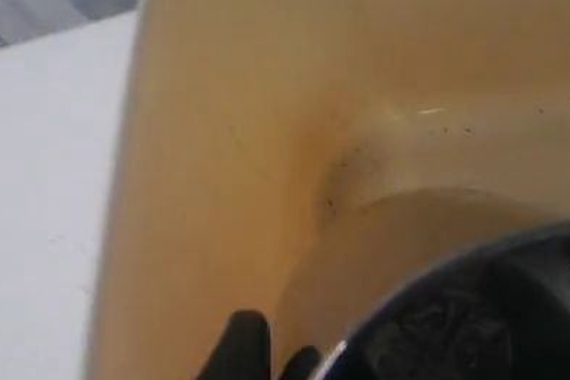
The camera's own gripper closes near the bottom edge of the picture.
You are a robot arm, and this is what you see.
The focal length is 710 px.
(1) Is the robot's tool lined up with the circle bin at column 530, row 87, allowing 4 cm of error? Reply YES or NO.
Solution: NO
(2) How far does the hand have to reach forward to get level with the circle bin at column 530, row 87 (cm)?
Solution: 17.4 cm
